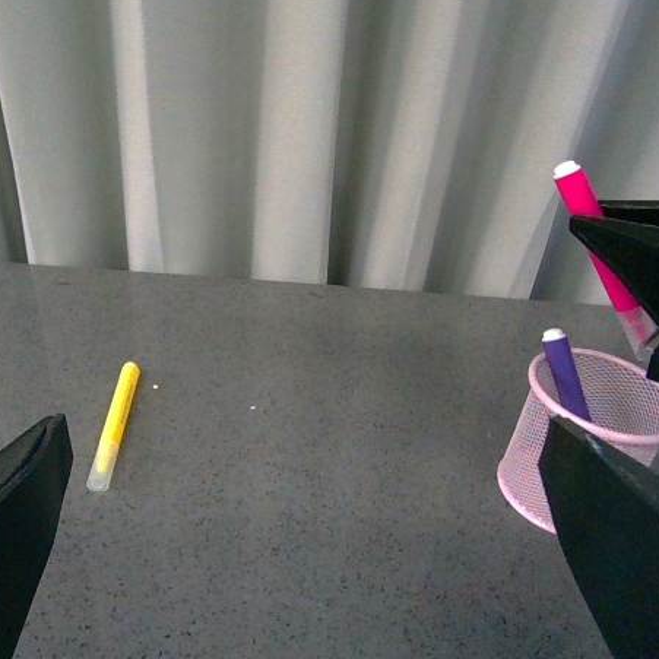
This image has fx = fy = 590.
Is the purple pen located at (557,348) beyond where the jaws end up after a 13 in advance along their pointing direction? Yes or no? No
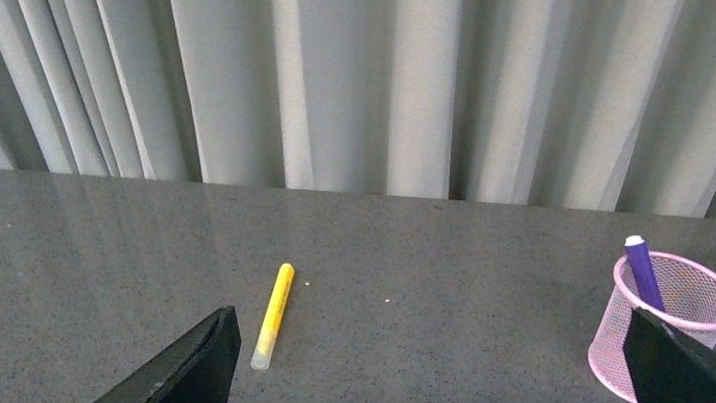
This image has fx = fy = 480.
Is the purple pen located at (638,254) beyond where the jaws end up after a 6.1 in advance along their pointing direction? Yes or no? Yes
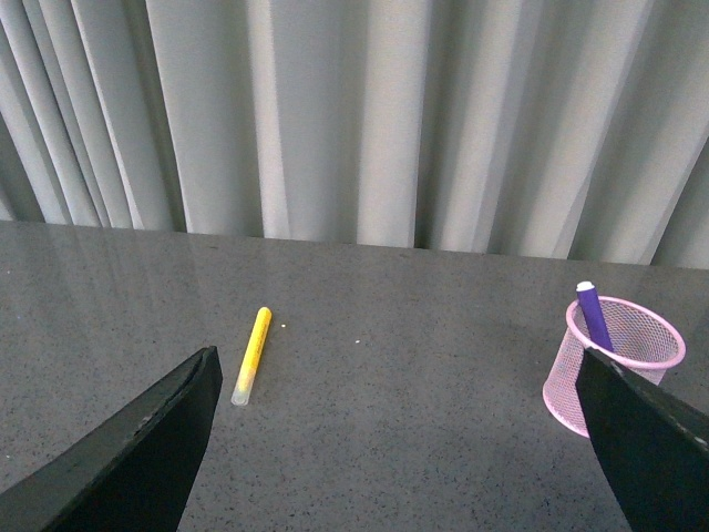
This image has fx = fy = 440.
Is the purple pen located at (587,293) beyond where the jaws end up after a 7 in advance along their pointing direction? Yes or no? Yes
